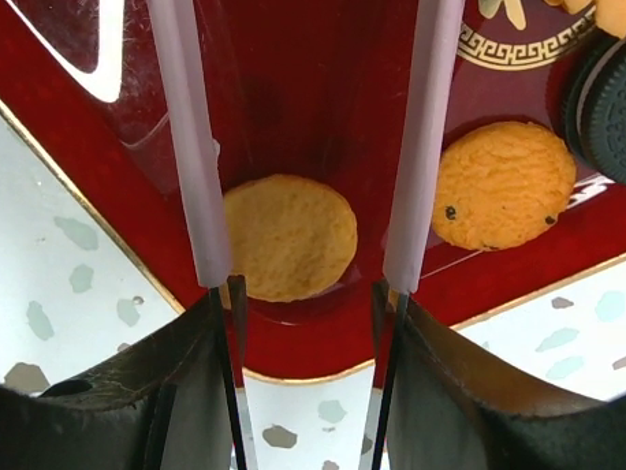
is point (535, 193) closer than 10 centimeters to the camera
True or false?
False.
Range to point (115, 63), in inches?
5.1 inches.
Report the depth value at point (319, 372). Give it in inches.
6.7 inches.
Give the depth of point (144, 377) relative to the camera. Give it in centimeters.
7.8 centimeters.
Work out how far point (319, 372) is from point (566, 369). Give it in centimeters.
10.4 centimeters.
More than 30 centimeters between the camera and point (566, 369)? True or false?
False.
